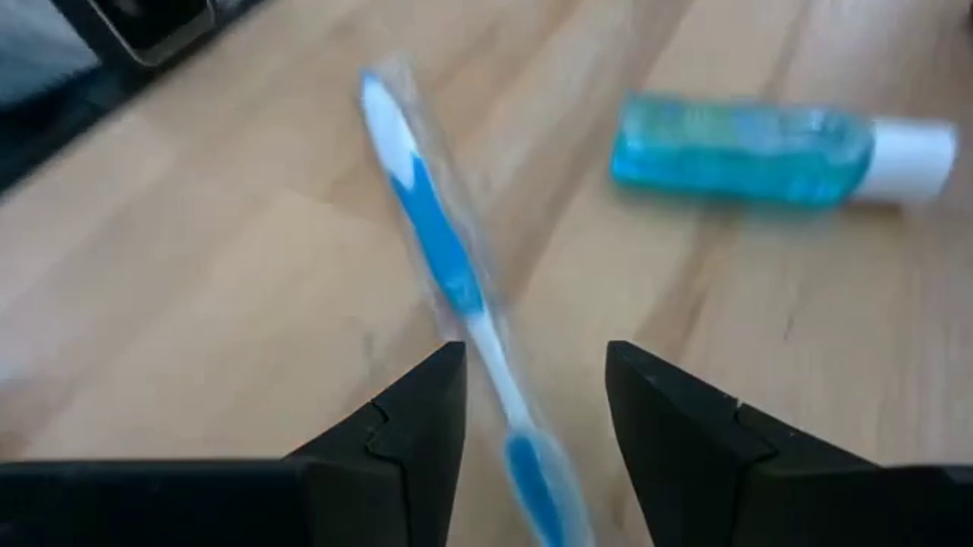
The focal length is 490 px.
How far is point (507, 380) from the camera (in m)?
0.126
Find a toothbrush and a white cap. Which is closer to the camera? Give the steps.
Toothbrush: at (535, 461), depth ≈ 11.5 cm
White cap: at (914, 152), depth ≈ 13.5 cm
Compare the depths: 11.5 < 13.5
Closer: toothbrush
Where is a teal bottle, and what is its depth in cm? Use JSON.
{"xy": [748, 151], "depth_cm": 14.1}
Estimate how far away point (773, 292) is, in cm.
13.8
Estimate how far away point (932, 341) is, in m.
0.127
